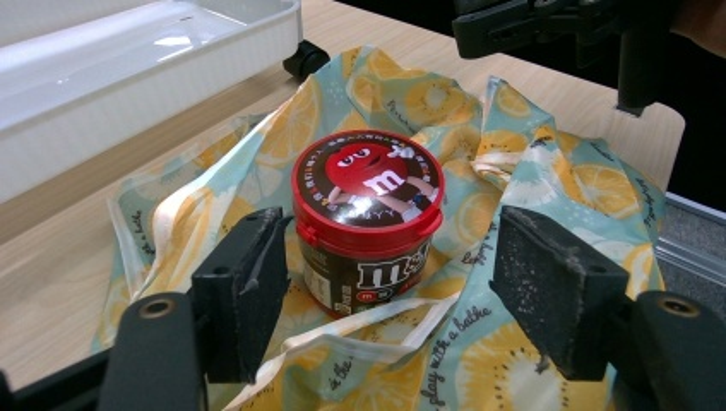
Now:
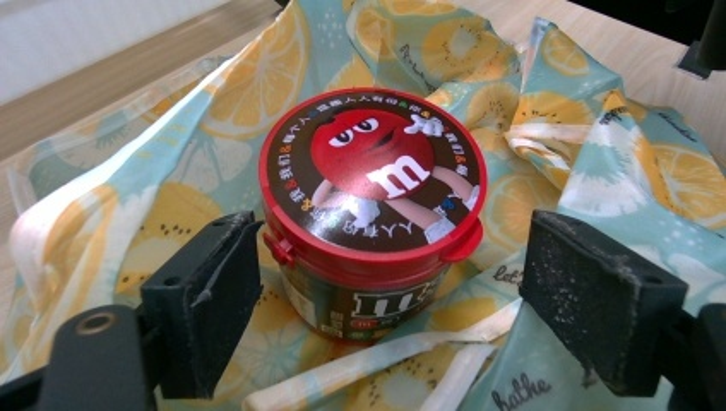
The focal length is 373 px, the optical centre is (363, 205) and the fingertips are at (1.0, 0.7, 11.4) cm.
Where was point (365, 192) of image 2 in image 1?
[362, 192]
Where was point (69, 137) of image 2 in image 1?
[143, 176]
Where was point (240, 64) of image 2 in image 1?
[280, 115]
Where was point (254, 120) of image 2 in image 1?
[284, 154]
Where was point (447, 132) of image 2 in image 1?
[417, 155]
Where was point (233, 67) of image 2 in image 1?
[276, 117]
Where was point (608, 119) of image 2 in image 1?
[536, 144]
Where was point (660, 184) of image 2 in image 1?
[573, 186]
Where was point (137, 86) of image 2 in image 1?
[183, 140]
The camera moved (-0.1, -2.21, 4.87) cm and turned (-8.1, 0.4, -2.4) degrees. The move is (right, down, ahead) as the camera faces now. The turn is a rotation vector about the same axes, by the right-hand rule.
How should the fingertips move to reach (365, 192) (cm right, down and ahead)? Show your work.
Match in image 1: (362, 192)
Lens distortion: small
With the camera's turn undone = (362, 192) rotated by (8.1, -0.4, 2.4) degrees = (361, 139)
Disparity in y = 139 − 192 = -53 px
Pixels from centre = 139 − 205 = -66 px
Depth = (focal length × move down − pixels from centre × move ahead) / disparity = (373 × (-2.21) − (-66) × 4.87) / (-53) = (-824.33 − (-321.42)) / (-53) = -502.91 / (-53) = 9.5 cm
Right of the camera = (x − centre x) × depth / focal length = (365 − 363) × 9.5 / 373 = 0.1 cm
Down from the camera = (y − centre y) × depth / focal length = (192 − 205) × 9.5 / 373 = -0.3 cm
From the fingertips = (right, down, depth) − fingertips = (0.1, -0.3, 9.5) − (1.0, 0.7, 11.4) = (-0.9, -1.0, -1.9) cm
Would the fingertips close on that exact spot? maybe
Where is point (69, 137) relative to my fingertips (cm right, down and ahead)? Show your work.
Match in image 1: (143, 176)
Lens distortion: small
With the camera's turn undone = (143, 176) rotated by (8.1, -0.4, 2.4) degrees = (137, 112)
Disparity in x = 137 − 69 = 68 px
Pixels from centre = 137 − 363 = -226 px
Depth = (focal length × move right − pixels from centre × move ahead) / disparity = (373 × (-0.1) − (-226) × 4.87) / 68 = (-37.3 − (-1100.62)) / 68 = 1063.32 / 68 = 15.6 cm
Right of the camera = (x − centre x) × depth / focal length = (69 − 363) × 15.6 / 373 = -12.3 cm
Down from the camera = (y − centre y) × depth / focal length = (137 − 205) × 15.6 / 373 = -2.8 cm
From the fingertips = (right, down, depth) − fingertips = (-12.3, -2.8, 15.6) − (1.0, 0.7, 11.4) = (-13.3, -3.5, 4.2) cm
Would the fingertips close on that exact spot? no
